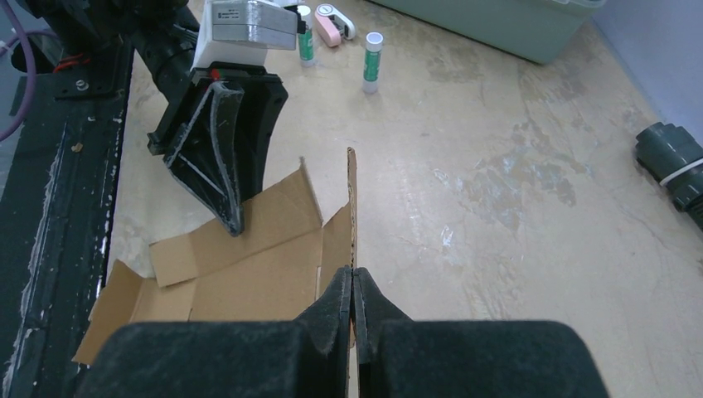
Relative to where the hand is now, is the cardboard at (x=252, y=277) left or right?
Left, that's it.

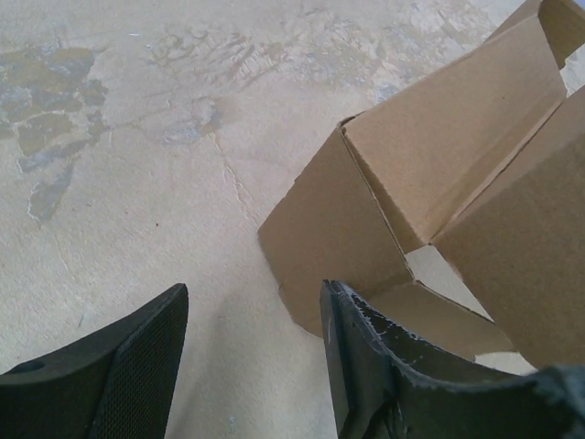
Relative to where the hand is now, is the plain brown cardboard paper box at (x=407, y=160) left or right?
Right, that's it.

